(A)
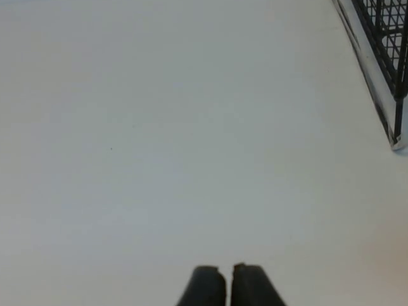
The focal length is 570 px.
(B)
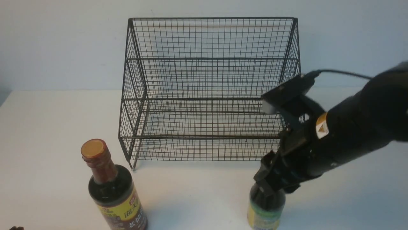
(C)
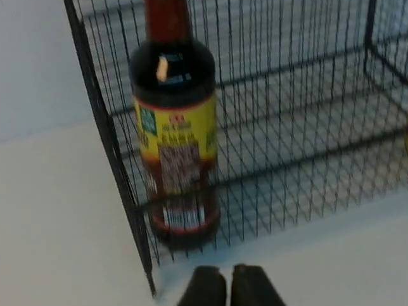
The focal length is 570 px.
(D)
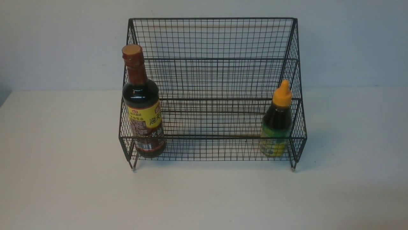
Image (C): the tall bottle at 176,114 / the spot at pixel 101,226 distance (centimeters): 21
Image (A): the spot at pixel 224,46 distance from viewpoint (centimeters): 46
